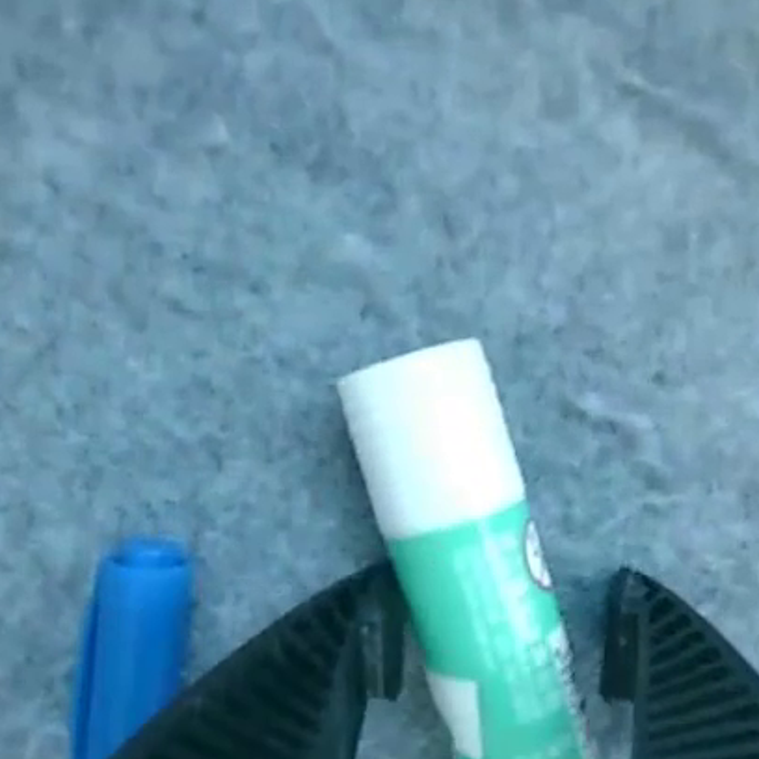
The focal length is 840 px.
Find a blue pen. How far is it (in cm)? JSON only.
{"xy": [133, 639], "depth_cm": 11.9}
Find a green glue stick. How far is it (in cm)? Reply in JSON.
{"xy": [467, 540], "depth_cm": 11.3}
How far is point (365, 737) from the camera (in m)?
0.134
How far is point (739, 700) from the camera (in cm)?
9.7
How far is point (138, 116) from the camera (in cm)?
12.6
